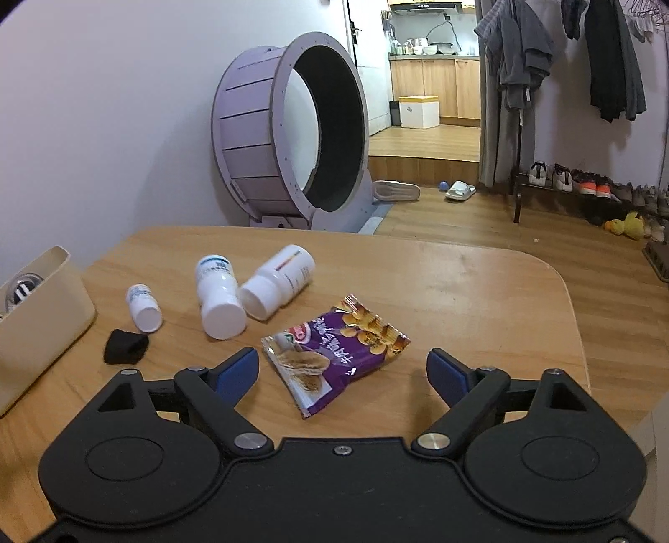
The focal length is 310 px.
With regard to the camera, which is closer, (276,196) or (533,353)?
(533,353)

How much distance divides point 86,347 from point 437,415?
0.966ft

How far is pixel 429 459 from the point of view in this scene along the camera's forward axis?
0.166 ft

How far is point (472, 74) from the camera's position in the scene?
7.971ft

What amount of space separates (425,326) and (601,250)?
4.795 feet

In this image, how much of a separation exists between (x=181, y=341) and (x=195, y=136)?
3.522ft

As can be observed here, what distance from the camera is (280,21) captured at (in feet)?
3.939

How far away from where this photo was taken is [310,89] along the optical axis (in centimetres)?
140.0

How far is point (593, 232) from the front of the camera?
1.213 meters

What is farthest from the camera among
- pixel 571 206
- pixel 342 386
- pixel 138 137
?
pixel 571 206

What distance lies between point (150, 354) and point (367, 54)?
112.25 inches

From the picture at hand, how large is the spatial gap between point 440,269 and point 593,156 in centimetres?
178.9

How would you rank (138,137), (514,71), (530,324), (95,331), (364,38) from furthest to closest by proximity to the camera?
(364,38) > (514,71) > (138,137) > (95,331) > (530,324)

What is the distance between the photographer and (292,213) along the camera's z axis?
111.7 centimetres

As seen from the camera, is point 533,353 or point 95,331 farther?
point 95,331

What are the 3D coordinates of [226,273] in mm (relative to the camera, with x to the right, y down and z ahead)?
(-89, -3, 230)

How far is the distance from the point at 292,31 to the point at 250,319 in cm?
176.8

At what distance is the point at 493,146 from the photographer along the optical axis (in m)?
1.460

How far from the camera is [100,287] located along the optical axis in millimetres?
299

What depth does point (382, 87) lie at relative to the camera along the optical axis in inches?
102.31

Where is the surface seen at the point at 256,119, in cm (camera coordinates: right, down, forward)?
(-27.2, -50.1, 87.3)

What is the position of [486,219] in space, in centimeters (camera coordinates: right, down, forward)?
(70.7, -28.6, 140.8)

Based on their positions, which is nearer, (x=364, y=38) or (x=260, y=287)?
(x=260, y=287)
